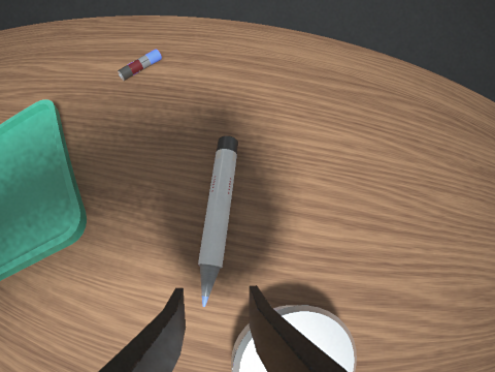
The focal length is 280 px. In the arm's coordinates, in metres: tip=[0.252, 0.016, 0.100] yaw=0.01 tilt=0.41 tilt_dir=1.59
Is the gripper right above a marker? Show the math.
Marker: pixel (218, 214)
Where the gripper would land: (217, 305)
Offset right in the image ≈ 0.003 m
Offset up in the image ≈ 0.066 m
Image right, in the arm's axes = (cos(yaw), sin(yaw)) = (cos(0.01), sin(0.01)) = (1.000, 0.010)
Image up, in the arm's axes = (-sin(yaw), cos(yaw)) = (-0.010, 1.000)
Move = offset right · image right + offset up · image up = 0.003 · (1.000, 0.010) + 0.066 · (-0.010, 1.000) = (0.002, 0.066) m
Target = tip + move = (0.252, 0.016) + (0.002, 0.066) = (0.254, 0.082) m
Distance to move = √(0.002² + 0.066²) = 0.066 m
Lined up (within 0.02 m)? 0.066 ≥ 0.02, so no
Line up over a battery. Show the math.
Battery: pixel (139, 64)
Where the gripper would land: (217, 305)
Offset right in the image ≈ -0.077 m
Offset up in the image ≈ 0.238 m
Image right, in the arm's axes = (cos(yaw), sin(yaw)) = (cos(0.01), sin(0.01)) = (1.000, 0.010)
Image up, in the arm's axes = (-sin(yaw), cos(yaw)) = (-0.010, 1.000)
Move = offset right · image right + offset up · image up = -0.077 · (1.000, 0.010) + 0.238 · (-0.010, 1.000) = (-0.079, 0.237) m
Target = tip + move = (0.252, 0.016) + (-0.079, 0.237) = (0.173, 0.253) m
Distance to move = √((-0.079)² + 0.237²) = 0.250 m
Lined up to begin with (within 0.02 m)? 0.250 ≥ 0.02, so no
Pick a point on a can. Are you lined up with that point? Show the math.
Can: pixel (312, 328)
Where the gripper would land: (217, 305)
Offset right in the image ≈ 0.060 m
Offset up in the image ≈ -0.019 m
Image right, in the arm's axes = (cos(yaw), sin(yaw)) = (cos(0.01), sin(0.01)) = (1.000, 0.010)
Image up, in the arm's axes = (-sin(yaw), cos(yaw)) = (-0.010, 1.000)
Move = offset right · image right + offset up · image up = 0.060 · (1.000, 0.010) + (-0.019) · (-0.010, 1.000) = (0.060, -0.018) m
Target = tip + move = (0.252, 0.016) + (0.060, -0.018) = (0.312, -0.002) m
Distance to move = √(0.060² + (-0.018)²) = 0.063 m
Lined up (within 0.02 m)? 0.063 ≥ 0.02, so no
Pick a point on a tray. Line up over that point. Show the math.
Tray: pixel (16, 197)
Where the gripper would land: (217, 305)
Offset right in the image ≈ -0.195 m
Offset up in the image ≈ 0.090 m
Image right, in the arm's axes = (cos(yaw), sin(yaw)) = (cos(0.01), sin(0.01)) = (1.000, 0.010)
Image up, in the arm's axes = (-sin(yaw), cos(yaw)) = (-0.010, 1.000)
Move = offset right · image right + offset up · image up = -0.195 · (1.000, 0.010) + 0.090 · (-0.010, 1.000) = (-0.196, 0.088) m
Target = tip + move = (0.252, 0.016) + (-0.196, 0.088) = (0.056, 0.104) m
Distance to move = √((-0.196)² + 0.088²) = 0.215 m
Lined up to begin with (within 0.02 m)? 0.215 ≥ 0.02, so no
